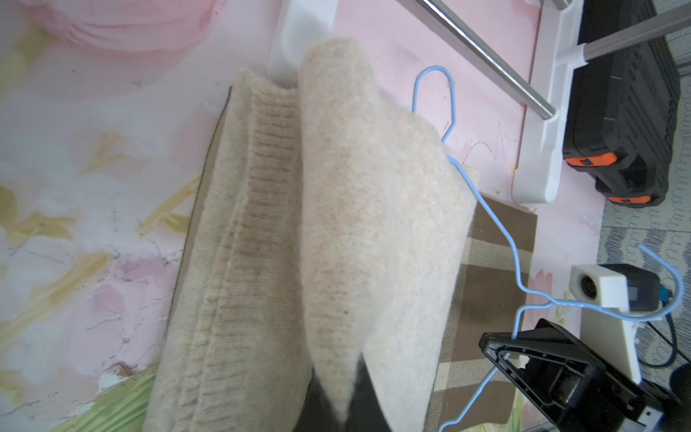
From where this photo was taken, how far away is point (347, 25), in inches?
8.8
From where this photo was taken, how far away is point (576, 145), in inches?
14.6
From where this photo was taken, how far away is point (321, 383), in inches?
2.7
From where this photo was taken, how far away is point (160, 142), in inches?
6.4
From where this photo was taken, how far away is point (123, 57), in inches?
6.0
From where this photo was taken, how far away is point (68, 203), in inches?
5.6
